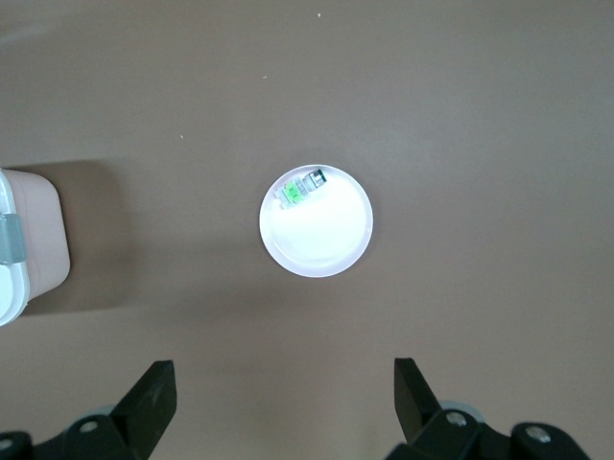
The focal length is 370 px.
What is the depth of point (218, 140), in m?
0.61
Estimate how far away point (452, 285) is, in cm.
62.5
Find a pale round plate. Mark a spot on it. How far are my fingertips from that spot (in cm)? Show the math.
Where the fingertips would meet: at (284, 366), depth ≈ 16.4 cm
Pale round plate: at (317, 239), depth ≈ 61.9 cm
Forward = object depth - fingertip depth = 61.9 - 16.4 = 45.5 cm
Right of the fingertips ≈ 2.4 cm
Down from the fingertips ≈ -4.7 cm
Distance = √(forward² + right² + down²) = √(45.5² + 2.4² + (-4.7)²) = 45.8 cm
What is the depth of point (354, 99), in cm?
59.5
